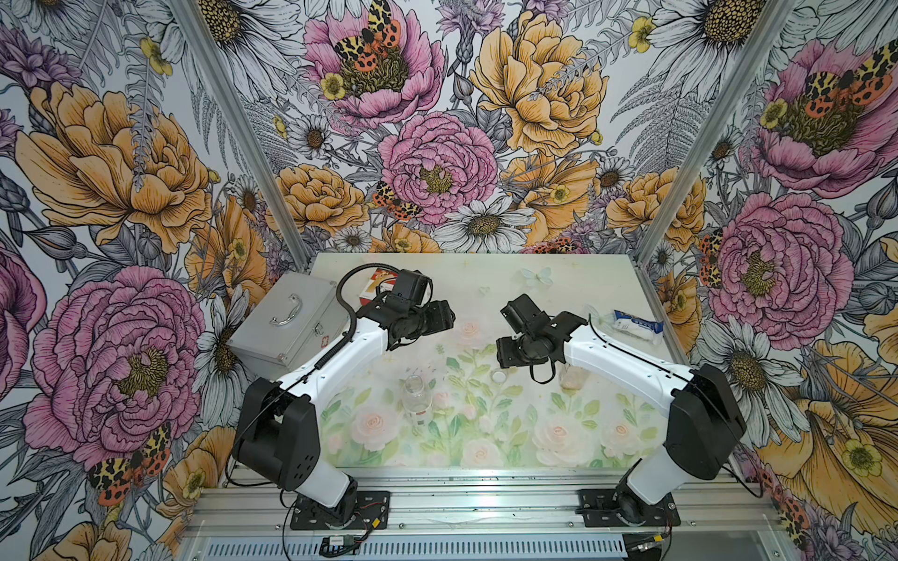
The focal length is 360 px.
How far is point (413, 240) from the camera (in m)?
1.23
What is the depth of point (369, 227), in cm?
117.9
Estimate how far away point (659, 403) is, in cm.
48.2
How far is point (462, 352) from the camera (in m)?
1.01
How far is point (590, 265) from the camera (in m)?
1.25
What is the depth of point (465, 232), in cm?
119.9
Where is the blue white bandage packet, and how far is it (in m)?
(621, 320), 1.041 m
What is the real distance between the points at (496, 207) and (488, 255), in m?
0.21
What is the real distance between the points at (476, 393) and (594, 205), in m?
0.68
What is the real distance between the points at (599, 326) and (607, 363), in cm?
56.8
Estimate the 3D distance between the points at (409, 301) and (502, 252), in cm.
68.6
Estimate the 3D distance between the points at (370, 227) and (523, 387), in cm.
70.1
